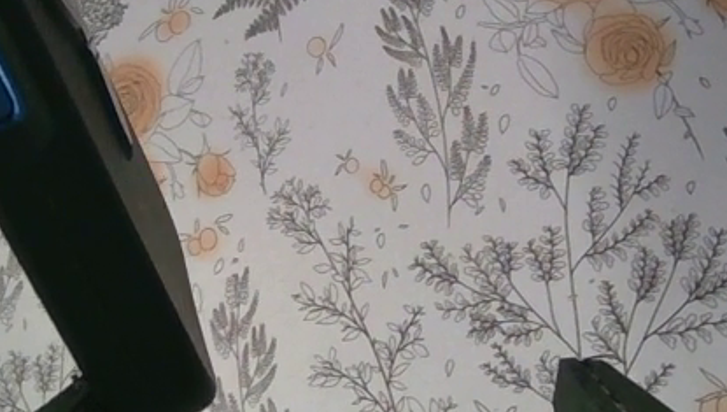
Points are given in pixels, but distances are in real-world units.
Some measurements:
- pixel column 480, row 197 distance from pixel column 261, row 81: 4 in
- pixel column 603, row 78 depth: 10 in
- pixel column 105, row 242 depth from viewpoint: 3 in
- nearer the camera, pixel column 261, row 81 or pixel column 65, row 134: Pixel column 65, row 134
- pixel column 4, row 325 camera range: 13 in
- distance between pixel column 65, row 134 and pixel column 603, row 78: 9 in
- pixel column 480, row 197 camera range: 11 in
